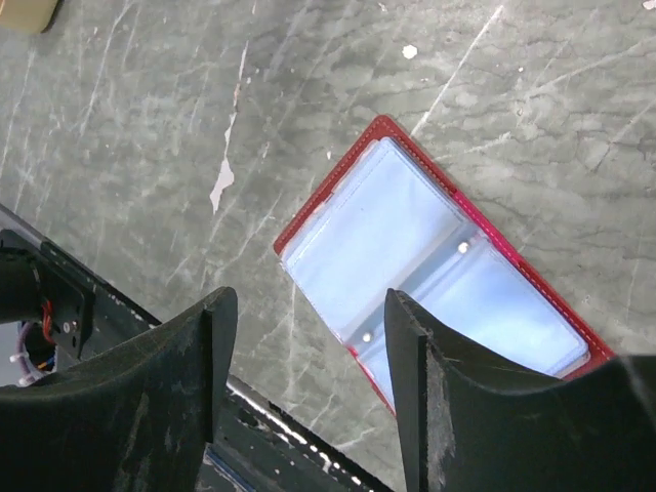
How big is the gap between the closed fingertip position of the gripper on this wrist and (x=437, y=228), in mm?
86

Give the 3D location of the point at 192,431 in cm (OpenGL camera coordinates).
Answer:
(-3.1, -4.3, -10.3)

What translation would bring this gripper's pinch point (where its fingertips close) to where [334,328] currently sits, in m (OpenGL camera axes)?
(0.010, -0.027, -0.093)

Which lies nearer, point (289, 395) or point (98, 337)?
point (289, 395)

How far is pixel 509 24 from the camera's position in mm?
194

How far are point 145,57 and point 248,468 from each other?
31.7 cm

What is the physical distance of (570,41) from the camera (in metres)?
0.18

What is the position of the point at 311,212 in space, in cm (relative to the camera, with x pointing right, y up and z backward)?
(-1.0, 1.9, -25.5)

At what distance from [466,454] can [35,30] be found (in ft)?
1.77

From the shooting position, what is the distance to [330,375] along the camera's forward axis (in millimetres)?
262

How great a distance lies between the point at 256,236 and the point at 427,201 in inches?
4.87

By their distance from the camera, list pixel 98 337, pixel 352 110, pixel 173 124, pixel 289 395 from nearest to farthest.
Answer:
pixel 352 110, pixel 289 395, pixel 173 124, pixel 98 337

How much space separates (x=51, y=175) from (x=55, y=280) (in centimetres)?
10.7

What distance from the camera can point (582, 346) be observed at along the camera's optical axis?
7.11 inches

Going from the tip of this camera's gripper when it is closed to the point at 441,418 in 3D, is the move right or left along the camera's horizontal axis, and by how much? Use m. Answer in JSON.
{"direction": "right", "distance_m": 0.026}

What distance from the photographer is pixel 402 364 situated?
4.43 inches

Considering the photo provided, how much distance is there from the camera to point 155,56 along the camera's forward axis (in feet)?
1.11

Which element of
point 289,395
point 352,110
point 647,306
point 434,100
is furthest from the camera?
point 289,395

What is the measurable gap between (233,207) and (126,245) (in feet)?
0.44

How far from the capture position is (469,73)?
0.672 ft

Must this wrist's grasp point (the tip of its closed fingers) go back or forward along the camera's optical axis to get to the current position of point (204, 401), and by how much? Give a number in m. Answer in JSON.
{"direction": "back", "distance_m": 0.036}

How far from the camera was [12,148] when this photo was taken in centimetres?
49.9

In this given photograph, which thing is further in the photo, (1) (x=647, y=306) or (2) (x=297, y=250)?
(2) (x=297, y=250)

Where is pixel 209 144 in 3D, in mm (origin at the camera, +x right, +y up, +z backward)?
(-83, 71, -309)

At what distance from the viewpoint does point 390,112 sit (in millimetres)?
229

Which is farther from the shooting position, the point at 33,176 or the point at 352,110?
the point at 33,176

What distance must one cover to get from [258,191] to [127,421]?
22.4 cm
